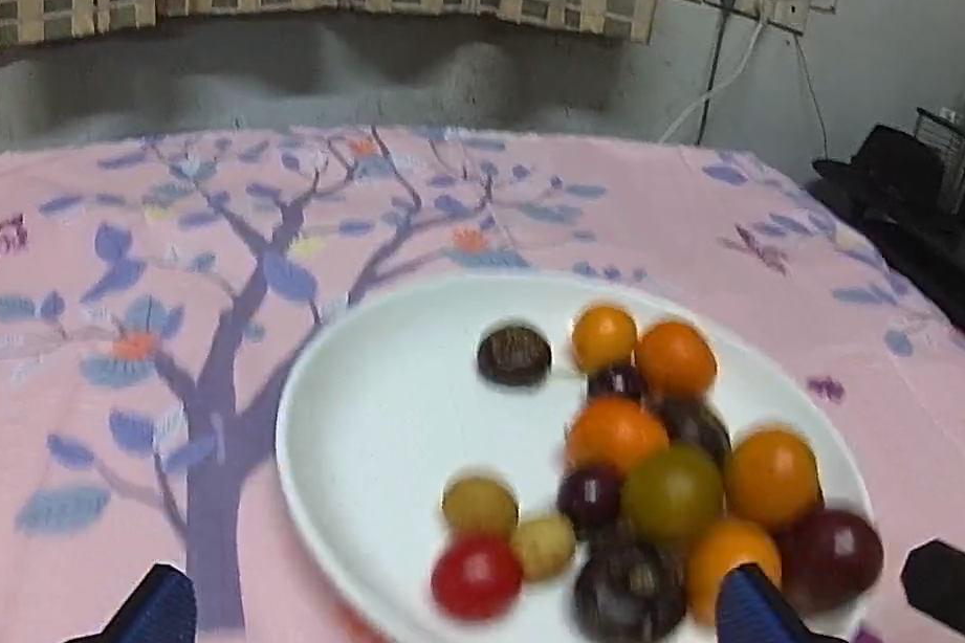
Query: Is the red tomato near (x=477, y=576) too wide for a 1.6 cm grip?
Result: Yes.
Query: What camera-frame translation would place the red tomato near (x=477, y=576) exactly where the white plate near (x=385, y=411) is (left/right, up/down, forward/back)?
Result: Left: 3.8 cm / up: 5.0 cm / forward: 8.8 cm.
